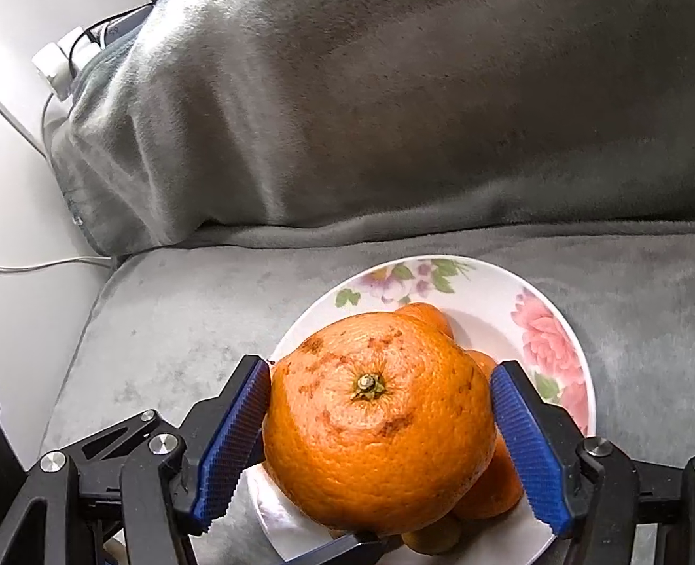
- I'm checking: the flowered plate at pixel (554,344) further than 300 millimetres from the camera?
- no
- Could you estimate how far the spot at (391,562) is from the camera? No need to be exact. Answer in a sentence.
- The camera depth at the spot at (391,562) is 150 millimetres.
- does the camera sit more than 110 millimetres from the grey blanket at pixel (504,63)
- yes
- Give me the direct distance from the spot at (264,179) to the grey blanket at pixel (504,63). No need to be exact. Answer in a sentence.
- The straight-line distance between the spot at (264,179) and the grey blanket at pixel (504,63) is 194 millimetres.
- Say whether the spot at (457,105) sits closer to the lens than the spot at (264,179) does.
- yes
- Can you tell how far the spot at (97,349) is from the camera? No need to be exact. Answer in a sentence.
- The distance from the camera to the spot at (97,349) is 433 millimetres.
